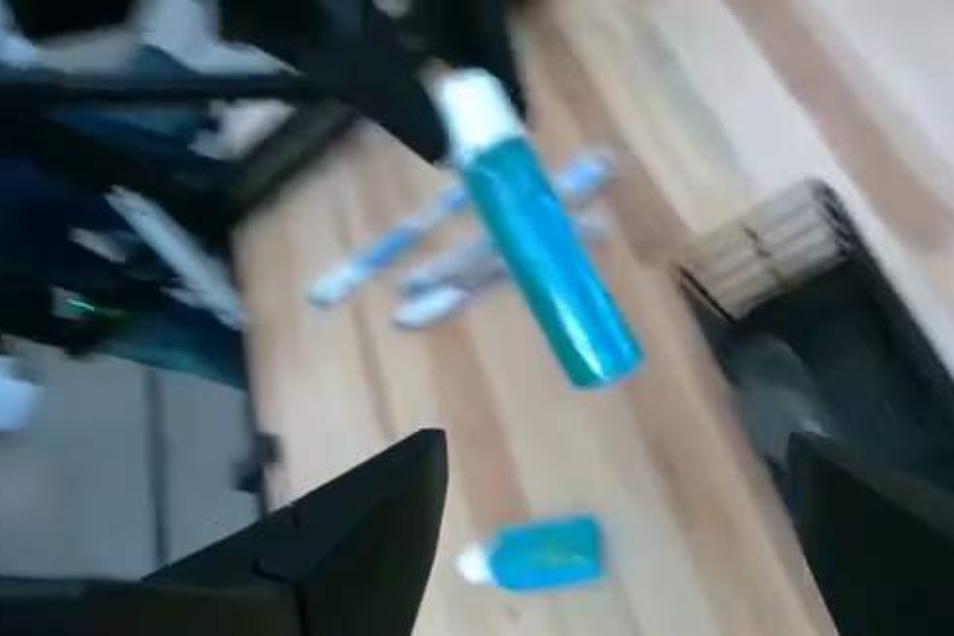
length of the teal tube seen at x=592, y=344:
6.9 cm
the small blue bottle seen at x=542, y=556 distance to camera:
37.1 cm
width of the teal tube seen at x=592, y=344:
1.9 cm
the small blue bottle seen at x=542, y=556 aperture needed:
3.7 cm
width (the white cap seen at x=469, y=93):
1.8 cm
